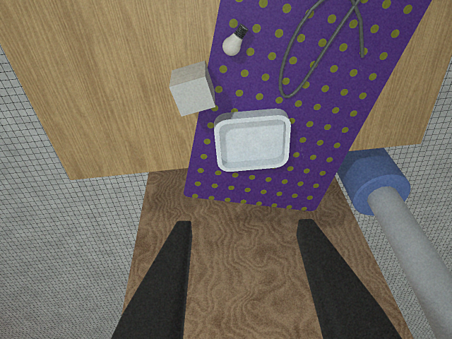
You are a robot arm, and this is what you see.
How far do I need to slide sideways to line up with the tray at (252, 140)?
3.4 cm right
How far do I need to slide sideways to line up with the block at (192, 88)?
4.1 cm left
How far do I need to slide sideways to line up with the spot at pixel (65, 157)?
22.9 cm left
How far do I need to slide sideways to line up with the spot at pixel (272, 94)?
5.6 cm right
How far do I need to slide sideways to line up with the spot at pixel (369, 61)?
17.0 cm right
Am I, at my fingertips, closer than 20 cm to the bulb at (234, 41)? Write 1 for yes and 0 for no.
0
